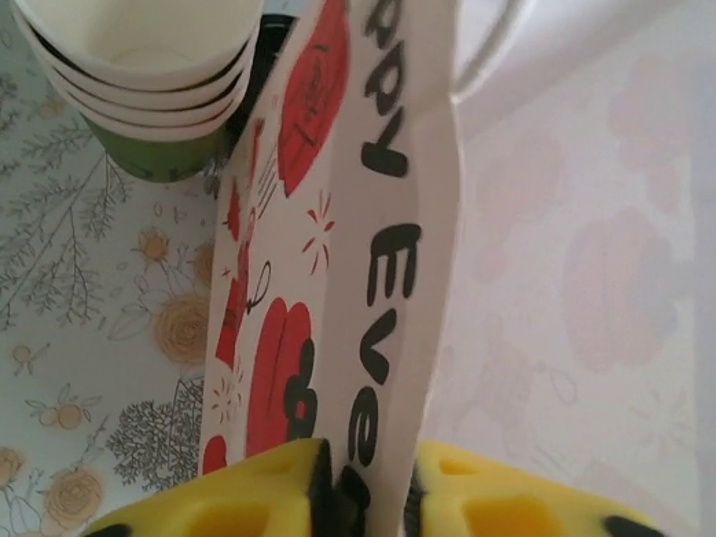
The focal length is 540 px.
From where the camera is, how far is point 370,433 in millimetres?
82

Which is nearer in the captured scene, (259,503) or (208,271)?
(259,503)

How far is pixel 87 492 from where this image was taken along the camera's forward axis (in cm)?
28.7

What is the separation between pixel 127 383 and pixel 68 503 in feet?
0.22

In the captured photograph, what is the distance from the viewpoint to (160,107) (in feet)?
0.68

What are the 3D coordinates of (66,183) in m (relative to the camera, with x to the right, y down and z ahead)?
(-0.170, -0.050, 0.311)

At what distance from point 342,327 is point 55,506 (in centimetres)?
26.7

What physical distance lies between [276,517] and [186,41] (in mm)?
270

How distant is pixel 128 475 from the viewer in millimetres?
294

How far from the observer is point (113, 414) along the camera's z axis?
0.974 ft

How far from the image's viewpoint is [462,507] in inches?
2.68

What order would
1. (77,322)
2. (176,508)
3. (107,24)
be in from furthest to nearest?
1. (77,322)
2. (107,24)
3. (176,508)

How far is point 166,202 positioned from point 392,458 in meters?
0.29

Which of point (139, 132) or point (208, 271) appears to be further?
point (208, 271)

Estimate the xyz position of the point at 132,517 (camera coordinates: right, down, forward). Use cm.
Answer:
(-2.8, 3.1, 6.6)

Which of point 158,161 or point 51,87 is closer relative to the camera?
point 158,161

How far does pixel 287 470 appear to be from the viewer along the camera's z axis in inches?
3.12

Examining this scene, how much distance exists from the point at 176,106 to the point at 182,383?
169mm

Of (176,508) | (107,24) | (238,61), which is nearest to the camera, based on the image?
(176,508)

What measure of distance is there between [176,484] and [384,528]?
10.34 inches

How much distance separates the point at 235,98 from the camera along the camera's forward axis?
0.758 feet

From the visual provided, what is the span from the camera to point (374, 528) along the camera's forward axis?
0.255 feet

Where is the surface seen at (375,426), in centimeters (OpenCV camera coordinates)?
(0.3, 2.4, 8.1)
